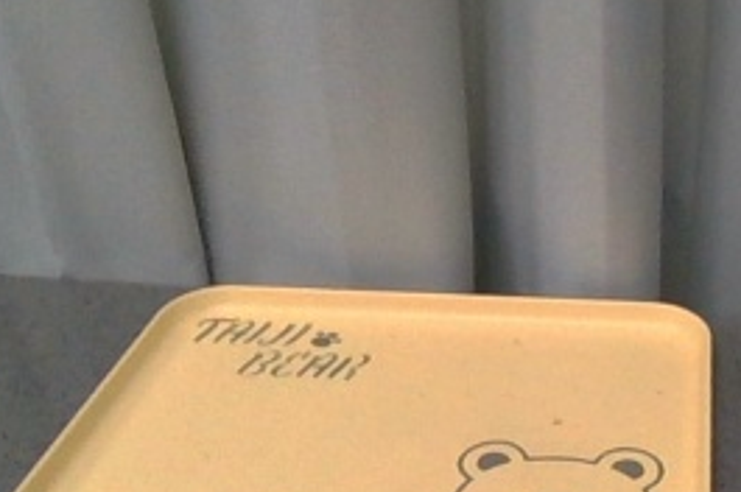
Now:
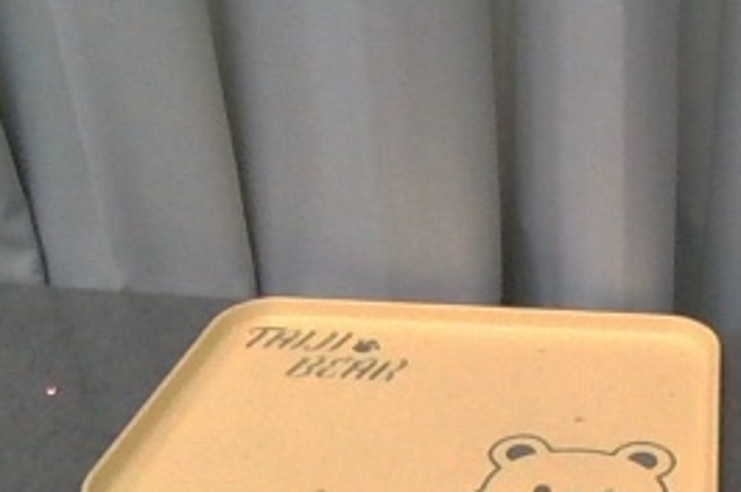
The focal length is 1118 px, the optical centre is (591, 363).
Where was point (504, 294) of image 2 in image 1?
[477, 278]
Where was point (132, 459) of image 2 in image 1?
[62, 476]
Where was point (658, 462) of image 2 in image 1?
[645, 472]
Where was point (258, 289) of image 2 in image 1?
[210, 275]
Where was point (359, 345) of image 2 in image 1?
[318, 338]
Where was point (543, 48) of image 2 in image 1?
[515, 12]
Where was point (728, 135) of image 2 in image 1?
[719, 106]
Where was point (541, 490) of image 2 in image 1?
out of view
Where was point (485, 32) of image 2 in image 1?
out of view
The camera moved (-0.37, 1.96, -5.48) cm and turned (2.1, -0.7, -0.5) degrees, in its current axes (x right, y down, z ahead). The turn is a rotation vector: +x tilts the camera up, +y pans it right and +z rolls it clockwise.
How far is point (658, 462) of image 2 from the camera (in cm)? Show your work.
In image 1: (645, 472)
Lens distortion: small
Without the rotation = (645, 472) rotated by (-2.1, 0.7, 0.5) degrees = (658, 514)
Shift in y = 514 - 462 = 52 px
Pixels from centre = 514 - 363 = 151 px
Depth = (focal length · move down - pixels from centre · move ahead) / shift = (1118 · 1.96 - 151 · (-5.48)) / 52 = (2191.28 - (-827.48)) / 52 = 3018.76 / 52 = 58.1 cm
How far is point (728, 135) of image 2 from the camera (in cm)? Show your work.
In image 1: (719, 106)
Lens distortion: small
Without the rotation = (719, 106) rotated by (-2.1, 0.7, 0.5) degrees = (734, 150)
Shift in y = 150 - 135 = 15 px
Pixels from centre = 150 - 363 = -213 px
Depth = (focal length · move down - pixels from centre · move ahead) / shift = (1118 · 1.96 - (-213) · (-5.48)) / 15 = (2191.28 - 1167.24) / 15 = 1024.04 / 15 = 68.3 cm
